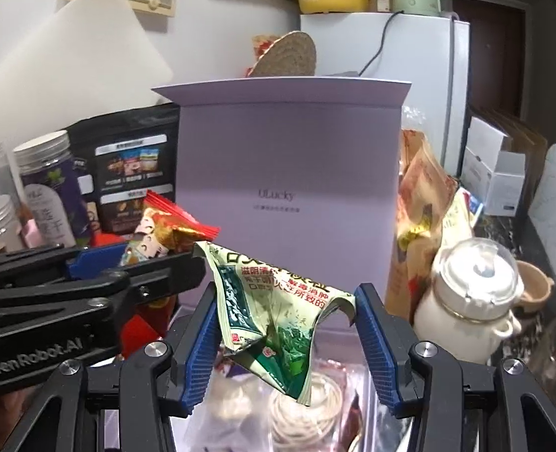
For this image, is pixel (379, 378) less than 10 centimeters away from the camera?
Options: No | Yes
Yes
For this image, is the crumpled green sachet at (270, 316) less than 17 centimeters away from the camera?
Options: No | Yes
Yes
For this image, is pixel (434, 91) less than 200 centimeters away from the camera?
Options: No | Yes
Yes
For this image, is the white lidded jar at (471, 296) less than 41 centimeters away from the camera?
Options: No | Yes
Yes
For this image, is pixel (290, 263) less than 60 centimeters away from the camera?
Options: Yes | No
Yes
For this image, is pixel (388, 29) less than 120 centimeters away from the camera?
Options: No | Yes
Yes
